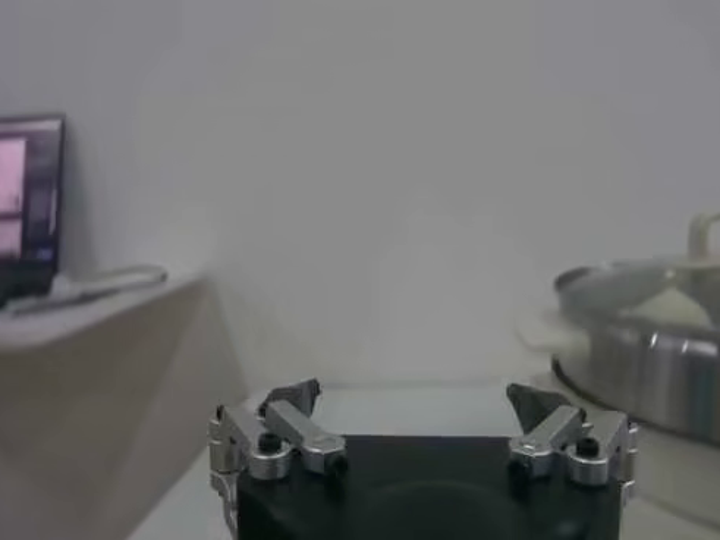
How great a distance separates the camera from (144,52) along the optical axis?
2.601ft

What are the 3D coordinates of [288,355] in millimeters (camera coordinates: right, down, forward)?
(-116, 141, 802)

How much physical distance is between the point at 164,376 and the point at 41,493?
349 mm

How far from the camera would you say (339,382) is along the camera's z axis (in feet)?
2.59

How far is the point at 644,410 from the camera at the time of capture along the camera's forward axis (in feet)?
1.02

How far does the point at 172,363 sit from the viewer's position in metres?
0.84

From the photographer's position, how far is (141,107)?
31.59 inches

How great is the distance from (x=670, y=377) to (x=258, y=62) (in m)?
0.71

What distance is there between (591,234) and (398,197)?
297mm

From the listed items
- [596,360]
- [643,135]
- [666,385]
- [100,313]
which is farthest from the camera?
[643,135]

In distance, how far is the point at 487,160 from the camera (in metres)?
0.71

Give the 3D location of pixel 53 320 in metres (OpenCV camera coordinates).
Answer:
(-0.309, 0.051, 0.510)

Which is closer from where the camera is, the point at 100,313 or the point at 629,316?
the point at 629,316

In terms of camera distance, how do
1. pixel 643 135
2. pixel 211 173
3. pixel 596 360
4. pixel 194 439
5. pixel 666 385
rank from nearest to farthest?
pixel 666 385 → pixel 596 360 → pixel 643 135 → pixel 211 173 → pixel 194 439

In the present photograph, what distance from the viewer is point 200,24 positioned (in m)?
0.77

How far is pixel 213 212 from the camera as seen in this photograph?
0.80 meters

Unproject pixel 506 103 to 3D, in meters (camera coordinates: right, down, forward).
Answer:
(0.218, -0.247, 0.701)

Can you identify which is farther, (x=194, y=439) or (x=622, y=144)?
(x=194, y=439)

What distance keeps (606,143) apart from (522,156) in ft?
0.40

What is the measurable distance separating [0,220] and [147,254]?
22.6 cm

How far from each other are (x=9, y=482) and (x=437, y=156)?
97.0 centimetres

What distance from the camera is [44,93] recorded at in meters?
0.83

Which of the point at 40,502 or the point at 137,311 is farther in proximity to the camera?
the point at 40,502
